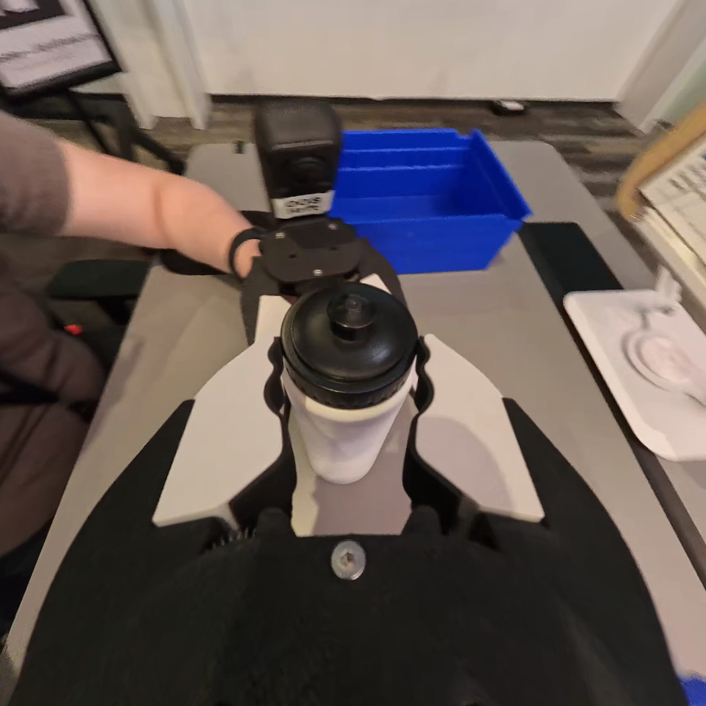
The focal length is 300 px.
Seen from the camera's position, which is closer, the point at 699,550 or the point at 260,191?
the point at 699,550

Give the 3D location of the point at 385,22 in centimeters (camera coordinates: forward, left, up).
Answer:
(202.1, -22.2, 225.1)

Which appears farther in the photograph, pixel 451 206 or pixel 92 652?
pixel 451 206

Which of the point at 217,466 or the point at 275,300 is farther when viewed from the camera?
the point at 275,300

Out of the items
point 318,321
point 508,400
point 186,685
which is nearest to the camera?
point 186,685

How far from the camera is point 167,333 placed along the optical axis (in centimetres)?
37.6

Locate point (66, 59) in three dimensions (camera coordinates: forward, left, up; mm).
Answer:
(591, 572, 586)

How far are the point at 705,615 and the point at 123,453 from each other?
54.6cm

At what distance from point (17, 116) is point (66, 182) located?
5.513 ft

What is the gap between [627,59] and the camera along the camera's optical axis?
2.286m

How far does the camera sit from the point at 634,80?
2.390m

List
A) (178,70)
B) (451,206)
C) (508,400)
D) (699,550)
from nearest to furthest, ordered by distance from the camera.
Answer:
(508,400), (699,550), (451,206), (178,70)

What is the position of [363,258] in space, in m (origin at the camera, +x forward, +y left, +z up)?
(0.220, -0.008, 0.070)

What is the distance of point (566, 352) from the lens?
1.246ft

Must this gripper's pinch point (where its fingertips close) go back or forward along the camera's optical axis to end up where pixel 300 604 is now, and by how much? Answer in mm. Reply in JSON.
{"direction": "back", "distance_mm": 100}

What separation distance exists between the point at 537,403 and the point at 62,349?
0.603m

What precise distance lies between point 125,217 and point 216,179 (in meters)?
0.247

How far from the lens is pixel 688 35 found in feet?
6.638

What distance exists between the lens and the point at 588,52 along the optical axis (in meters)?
2.232

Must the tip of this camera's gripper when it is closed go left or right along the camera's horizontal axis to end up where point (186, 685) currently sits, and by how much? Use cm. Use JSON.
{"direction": "left", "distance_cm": 2.0}

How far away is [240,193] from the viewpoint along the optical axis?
1.733 ft

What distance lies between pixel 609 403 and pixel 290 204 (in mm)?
407

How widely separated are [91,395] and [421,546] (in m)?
0.520

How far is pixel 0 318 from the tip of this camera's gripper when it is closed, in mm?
406

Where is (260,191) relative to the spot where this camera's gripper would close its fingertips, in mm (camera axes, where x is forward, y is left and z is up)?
(388, 165, 286)

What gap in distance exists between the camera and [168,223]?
37.3 cm

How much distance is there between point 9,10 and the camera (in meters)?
0.512
